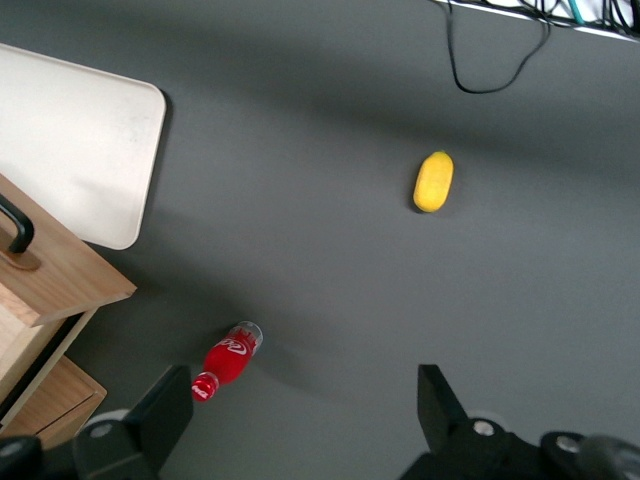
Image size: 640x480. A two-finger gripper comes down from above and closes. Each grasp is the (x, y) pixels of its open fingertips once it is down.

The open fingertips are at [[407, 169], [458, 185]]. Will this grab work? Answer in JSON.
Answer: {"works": true}

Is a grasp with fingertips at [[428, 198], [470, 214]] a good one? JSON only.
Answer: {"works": false, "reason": "finger_hits_object"}

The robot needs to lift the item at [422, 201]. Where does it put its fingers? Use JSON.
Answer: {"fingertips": [[409, 176], [452, 187]]}

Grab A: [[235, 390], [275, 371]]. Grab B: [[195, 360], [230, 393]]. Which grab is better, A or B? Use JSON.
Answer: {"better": "B", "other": "misses"}

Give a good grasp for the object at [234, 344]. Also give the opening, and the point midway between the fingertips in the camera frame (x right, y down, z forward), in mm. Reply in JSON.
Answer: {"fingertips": [[194, 355], [234, 394]], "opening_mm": 70, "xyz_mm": [-136, 167, 474]}

